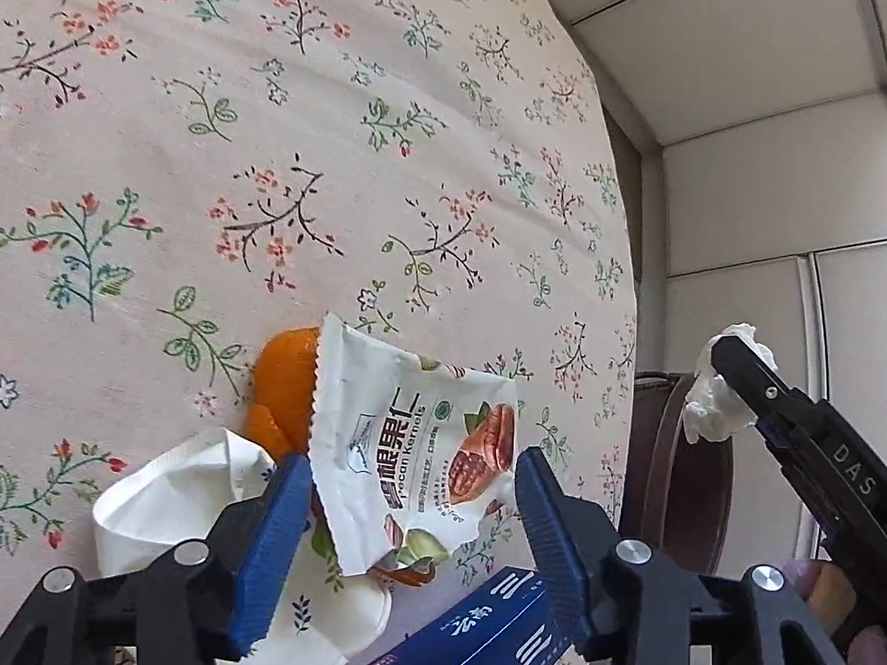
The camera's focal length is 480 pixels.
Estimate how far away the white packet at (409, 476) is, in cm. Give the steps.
Actual size ≈ 6.9 cm
Opposite edges: (401, 567), (421, 356)
Size in pixels = √((421 − 401)² + (567 − 356)²) = 212 px
Depth = focal length × actual size / size in pixels = 480 × 6.9 / 212 = 15.6 cm
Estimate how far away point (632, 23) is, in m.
0.714
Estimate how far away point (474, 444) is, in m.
0.181
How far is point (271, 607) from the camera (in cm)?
7.9
